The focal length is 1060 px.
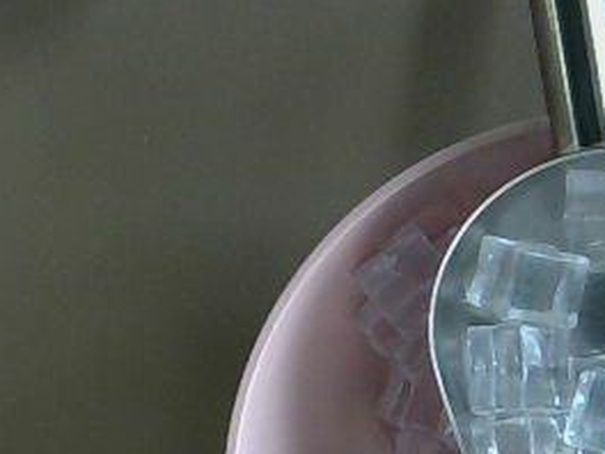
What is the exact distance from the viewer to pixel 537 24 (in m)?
0.260

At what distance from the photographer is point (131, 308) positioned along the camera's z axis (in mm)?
385

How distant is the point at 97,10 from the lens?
1.329 feet

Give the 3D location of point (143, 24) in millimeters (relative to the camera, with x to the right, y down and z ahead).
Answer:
(-59, -75, 402)

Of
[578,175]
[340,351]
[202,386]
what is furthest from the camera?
[202,386]

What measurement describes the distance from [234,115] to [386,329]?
11.2 centimetres

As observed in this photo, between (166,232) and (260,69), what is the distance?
0.069 metres

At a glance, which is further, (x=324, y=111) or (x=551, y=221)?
(x=324, y=111)

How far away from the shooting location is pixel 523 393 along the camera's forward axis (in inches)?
10.85

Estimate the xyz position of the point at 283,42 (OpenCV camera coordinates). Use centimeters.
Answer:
(-0.7, -6.7, 39.4)

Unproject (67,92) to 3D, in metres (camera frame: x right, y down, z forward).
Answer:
(-0.088, -0.050, 0.401)

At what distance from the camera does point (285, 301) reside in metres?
0.276

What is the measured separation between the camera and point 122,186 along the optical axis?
39.3 centimetres

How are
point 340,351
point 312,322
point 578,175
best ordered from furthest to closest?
1. point 340,351
2. point 312,322
3. point 578,175

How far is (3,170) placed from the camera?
40.0 centimetres

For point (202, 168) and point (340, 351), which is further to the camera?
point (202, 168)

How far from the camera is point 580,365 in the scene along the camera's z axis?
27.6cm

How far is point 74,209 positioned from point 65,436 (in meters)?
0.083

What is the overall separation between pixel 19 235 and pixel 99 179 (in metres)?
0.036

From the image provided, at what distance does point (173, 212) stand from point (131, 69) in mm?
56

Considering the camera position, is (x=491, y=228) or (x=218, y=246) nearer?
(x=491, y=228)

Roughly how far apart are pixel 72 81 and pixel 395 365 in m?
0.166

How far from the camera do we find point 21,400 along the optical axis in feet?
1.262
